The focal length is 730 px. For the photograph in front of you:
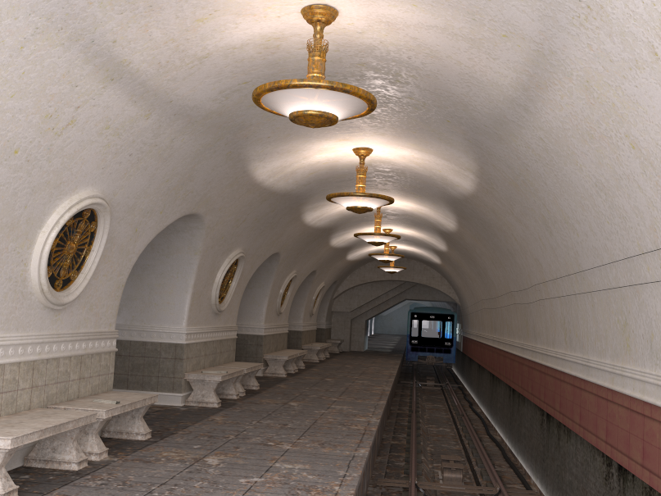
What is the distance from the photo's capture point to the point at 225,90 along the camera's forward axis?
736cm

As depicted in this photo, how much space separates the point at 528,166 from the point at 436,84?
1.39m

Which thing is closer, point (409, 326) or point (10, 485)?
point (10, 485)

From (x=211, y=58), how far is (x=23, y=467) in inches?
162

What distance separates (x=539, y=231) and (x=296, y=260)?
32.1 feet

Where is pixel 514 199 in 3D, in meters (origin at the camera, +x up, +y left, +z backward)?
(0.62, -2.36, -9.33)

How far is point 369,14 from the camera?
5.91 m

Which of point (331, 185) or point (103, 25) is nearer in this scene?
point (103, 25)

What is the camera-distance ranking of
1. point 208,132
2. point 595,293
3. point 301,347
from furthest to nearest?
1. point 301,347
2. point 208,132
3. point 595,293

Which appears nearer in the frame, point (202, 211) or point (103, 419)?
point (103, 419)

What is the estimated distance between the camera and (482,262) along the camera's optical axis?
1608 cm

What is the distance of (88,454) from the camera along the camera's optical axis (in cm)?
714

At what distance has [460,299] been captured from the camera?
28.2m

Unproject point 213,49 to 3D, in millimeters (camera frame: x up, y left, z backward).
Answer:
(1730, 1022, -6386)

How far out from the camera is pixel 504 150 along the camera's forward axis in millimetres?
7928

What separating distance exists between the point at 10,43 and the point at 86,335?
395 centimetres

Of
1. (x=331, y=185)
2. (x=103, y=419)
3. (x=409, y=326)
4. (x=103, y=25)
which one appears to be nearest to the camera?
(x=103, y=25)

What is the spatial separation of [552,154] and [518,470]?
310 inches

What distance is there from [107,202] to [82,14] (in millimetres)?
2689

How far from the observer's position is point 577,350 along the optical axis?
8.77m

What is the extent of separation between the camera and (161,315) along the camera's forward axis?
11.6m

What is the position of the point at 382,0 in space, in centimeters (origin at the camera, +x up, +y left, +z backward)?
(189, -39, -559)

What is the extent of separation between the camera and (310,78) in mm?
5851
